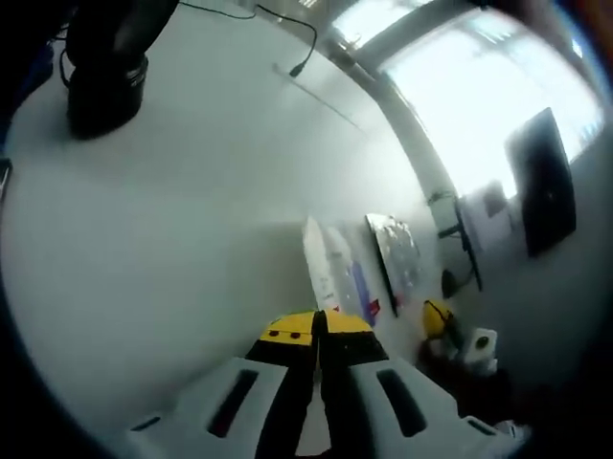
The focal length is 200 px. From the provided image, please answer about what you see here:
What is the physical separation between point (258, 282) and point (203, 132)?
15.1 cm

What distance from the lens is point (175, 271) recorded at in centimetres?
10.8

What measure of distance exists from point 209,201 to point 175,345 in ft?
0.360

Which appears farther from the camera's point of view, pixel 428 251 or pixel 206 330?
pixel 428 251

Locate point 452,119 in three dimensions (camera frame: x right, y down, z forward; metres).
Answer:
(1.016, -0.746, 1.065)

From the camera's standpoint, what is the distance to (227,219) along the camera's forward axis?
0.495ft

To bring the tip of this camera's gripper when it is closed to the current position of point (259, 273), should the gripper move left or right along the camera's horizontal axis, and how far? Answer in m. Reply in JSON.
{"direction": "left", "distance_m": 0.039}

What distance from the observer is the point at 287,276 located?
16.7 cm

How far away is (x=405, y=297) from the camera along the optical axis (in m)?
0.280

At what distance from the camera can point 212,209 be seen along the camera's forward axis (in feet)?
0.474

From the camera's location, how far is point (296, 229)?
196mm

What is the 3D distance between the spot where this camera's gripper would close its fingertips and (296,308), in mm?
42

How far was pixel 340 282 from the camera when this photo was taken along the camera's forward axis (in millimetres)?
205

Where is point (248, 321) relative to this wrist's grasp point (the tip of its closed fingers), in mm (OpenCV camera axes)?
(-43, 21, 3)

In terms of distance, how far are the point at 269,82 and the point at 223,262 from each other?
1.071 feet

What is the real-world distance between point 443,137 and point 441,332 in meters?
1.396

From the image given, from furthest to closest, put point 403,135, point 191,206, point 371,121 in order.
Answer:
point 403,135 → point 371,121 → point 191,206

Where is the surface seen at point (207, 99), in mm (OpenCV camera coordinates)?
(-124, -144, 184)

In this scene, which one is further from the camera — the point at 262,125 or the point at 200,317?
the point at 262,125

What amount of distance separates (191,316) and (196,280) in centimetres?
2.5

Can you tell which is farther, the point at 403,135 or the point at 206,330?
the point at 403,135

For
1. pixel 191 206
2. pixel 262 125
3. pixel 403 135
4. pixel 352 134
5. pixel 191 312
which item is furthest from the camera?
pixel 403 135

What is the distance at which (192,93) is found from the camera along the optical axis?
0.171 meters

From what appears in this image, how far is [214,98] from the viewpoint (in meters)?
0.193

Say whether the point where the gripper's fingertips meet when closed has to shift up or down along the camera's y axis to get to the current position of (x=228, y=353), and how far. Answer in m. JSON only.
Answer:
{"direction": "down", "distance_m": 0.037}

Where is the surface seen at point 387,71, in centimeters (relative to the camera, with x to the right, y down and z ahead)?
(74.0, -148.3, 148.3)

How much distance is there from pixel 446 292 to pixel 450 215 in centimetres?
48.8
